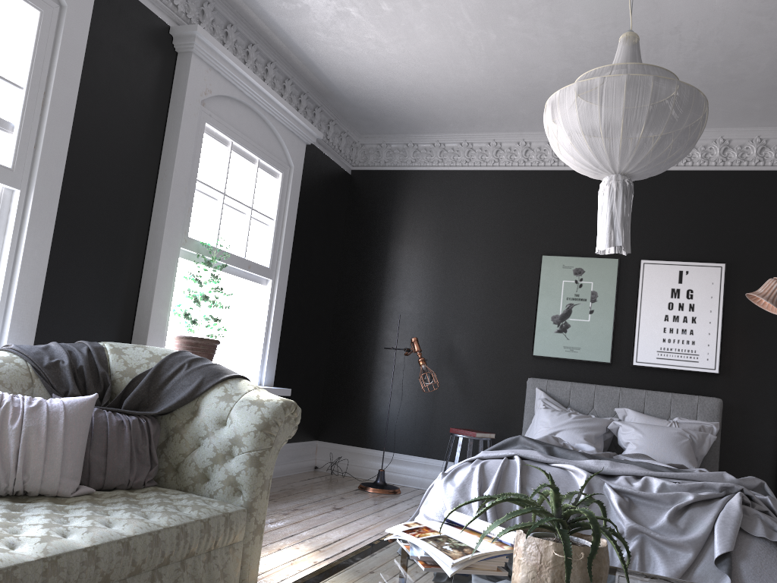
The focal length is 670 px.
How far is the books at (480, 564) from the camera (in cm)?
208.6
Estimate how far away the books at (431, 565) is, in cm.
205.5
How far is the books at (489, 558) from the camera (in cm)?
210.1
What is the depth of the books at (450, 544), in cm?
203.4
